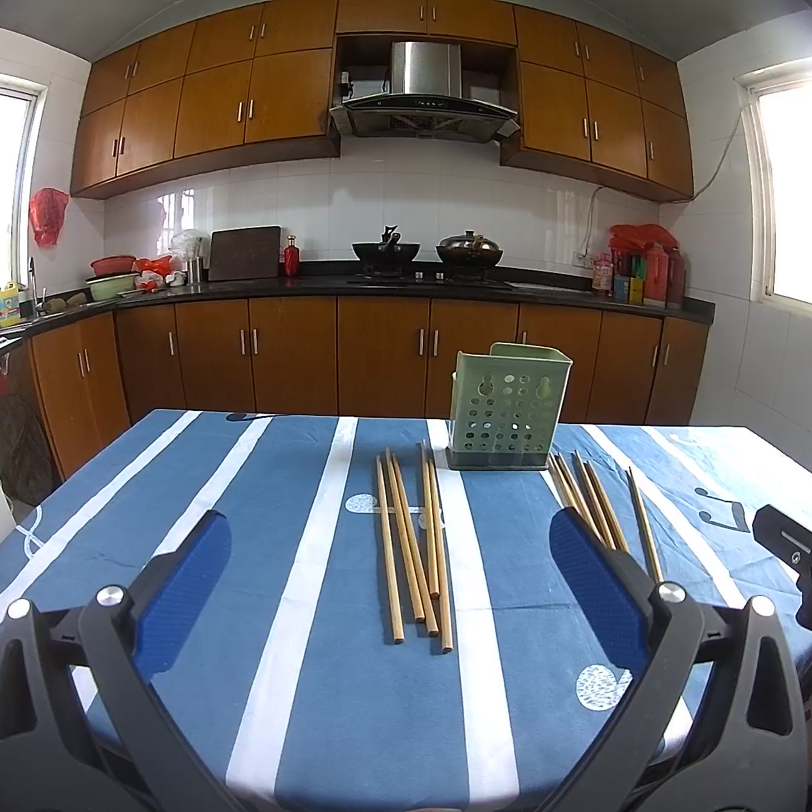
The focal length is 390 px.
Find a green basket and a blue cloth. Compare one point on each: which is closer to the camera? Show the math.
Green basket: pixel (506, 393), depth ≈ 42.3 cm
Blue cloth: pixel (381, 731), depth ≈ 16.6 cm
Depths: 16.6 < 42.3
Answer: blue cloth
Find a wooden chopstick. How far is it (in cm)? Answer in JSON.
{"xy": [381, 491], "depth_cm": 40.4}
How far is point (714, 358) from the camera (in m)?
1.51
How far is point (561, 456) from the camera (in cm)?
49.7
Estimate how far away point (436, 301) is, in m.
1.53
